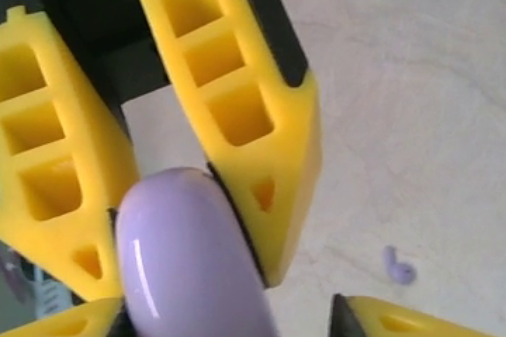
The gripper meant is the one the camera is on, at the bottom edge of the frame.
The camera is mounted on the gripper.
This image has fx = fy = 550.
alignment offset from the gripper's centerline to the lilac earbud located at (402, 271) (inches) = right by 5.3, down by 8.8
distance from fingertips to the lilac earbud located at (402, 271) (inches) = 14.6
